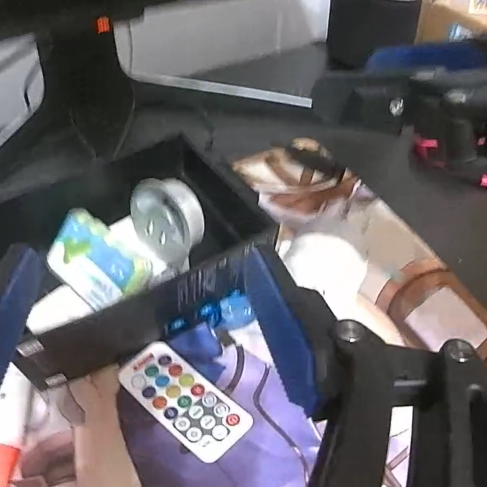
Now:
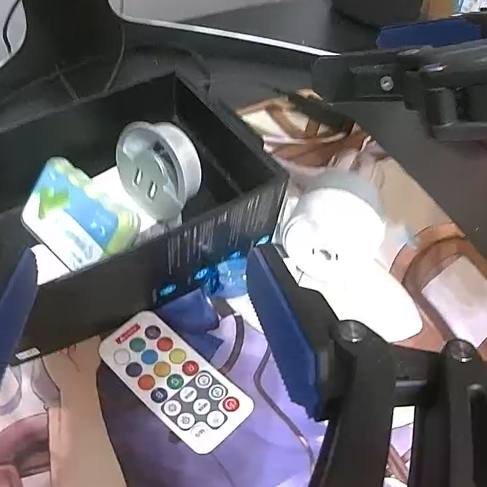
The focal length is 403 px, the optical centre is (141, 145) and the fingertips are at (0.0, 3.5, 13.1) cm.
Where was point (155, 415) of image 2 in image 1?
[167, 430]
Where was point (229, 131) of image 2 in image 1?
[228, 188]
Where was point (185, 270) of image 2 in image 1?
[192, 307]
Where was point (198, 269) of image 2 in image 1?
[203, 306]
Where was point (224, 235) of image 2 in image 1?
[225, 277]
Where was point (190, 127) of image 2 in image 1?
[195, 182]
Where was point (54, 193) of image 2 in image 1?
[77, 242]
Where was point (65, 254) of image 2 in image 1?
[88, 295]
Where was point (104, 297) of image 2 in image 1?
[122, 331]
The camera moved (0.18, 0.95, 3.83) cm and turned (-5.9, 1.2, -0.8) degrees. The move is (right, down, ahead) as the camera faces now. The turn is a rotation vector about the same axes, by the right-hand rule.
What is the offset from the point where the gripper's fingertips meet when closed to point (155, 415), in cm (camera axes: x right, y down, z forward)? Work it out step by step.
In image 1: (167, 430)
Lens distortion: too large to triangulate
Depth by eye ≈ 17.6 cm
Right of the camera ≈ 0.7 cm
Down from the camera ≈ 14.1 cm
Offset = (right, down, depth) − fingertips = (0.7, 14.1, 17.6) − (0.0, 3.5, 13.1) = (0.7, 10.6, 4.5) cm
Would the fingertips close on that exact spot? no
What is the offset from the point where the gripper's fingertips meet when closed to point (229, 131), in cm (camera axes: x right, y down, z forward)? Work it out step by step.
In image 1: (228, 188)
Lens distortion: too large to triangulate
Depth by eye ≈ 23.1 cm
Right of the camera ≈ 5.2 cm
Down from the camera ≈ -0.8 cm
Offset = (right, down, depth) − fingertips = (5.2, -0.8, 23.1) − (0.0, 3.5, 13.1) = (5.2, -4.3, 10.0) cm
Would the fingertips close on that exact spot? no
